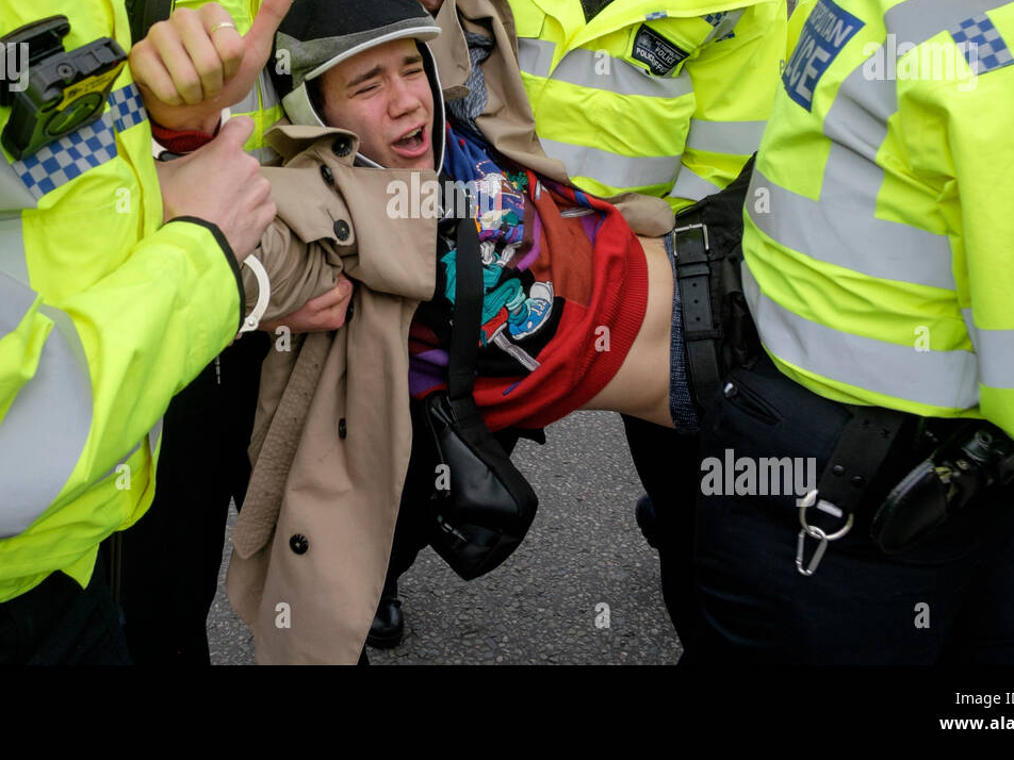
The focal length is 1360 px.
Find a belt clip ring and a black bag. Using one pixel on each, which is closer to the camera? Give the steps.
Belt clip ring: pixel (814, 534), depth: about 151.7 cm
Black bag: pixel (467, 446), depth: about 181.3 cm
Compare the depths: 151.7 < 181.3
Closer to the camera: belt clip ring
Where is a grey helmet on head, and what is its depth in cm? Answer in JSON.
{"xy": [343, 38], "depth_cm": 196.8}
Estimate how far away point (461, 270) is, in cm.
181.5
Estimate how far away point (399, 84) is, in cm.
201.3
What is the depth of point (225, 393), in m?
1.960
